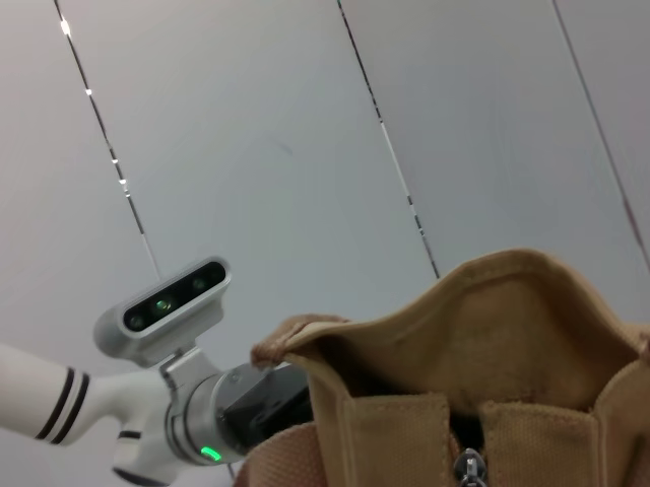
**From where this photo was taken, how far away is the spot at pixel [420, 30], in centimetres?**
87.7 cm

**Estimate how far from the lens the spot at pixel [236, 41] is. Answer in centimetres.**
89.8 cm

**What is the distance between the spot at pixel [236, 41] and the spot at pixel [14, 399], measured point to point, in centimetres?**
61.7 cm

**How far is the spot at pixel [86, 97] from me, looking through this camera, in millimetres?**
815 mm

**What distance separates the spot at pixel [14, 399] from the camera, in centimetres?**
44.4 cm

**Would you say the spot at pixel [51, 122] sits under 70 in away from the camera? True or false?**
true

